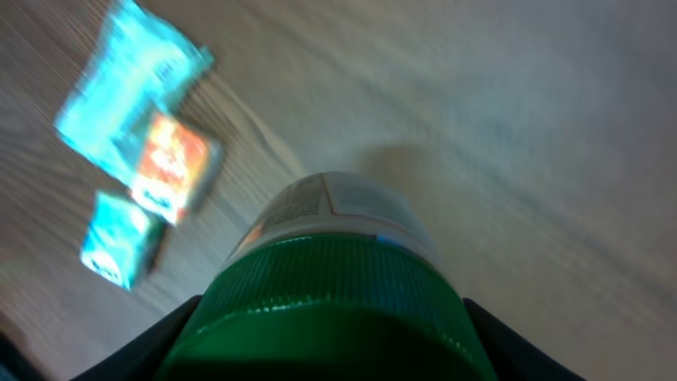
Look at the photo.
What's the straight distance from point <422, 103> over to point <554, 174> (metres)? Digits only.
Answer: 0.105
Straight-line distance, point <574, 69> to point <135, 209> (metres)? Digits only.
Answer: 0.343
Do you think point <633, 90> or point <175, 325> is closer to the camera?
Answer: point <175, 325>
